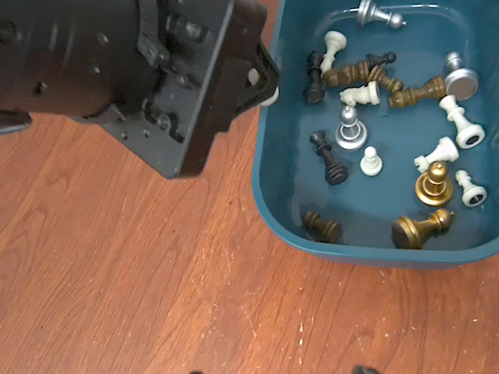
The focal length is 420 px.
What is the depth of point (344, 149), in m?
0.327
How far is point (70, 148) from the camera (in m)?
0.394
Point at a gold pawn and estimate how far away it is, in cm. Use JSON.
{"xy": [410, 231], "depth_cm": 27.3}
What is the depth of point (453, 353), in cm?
25.6
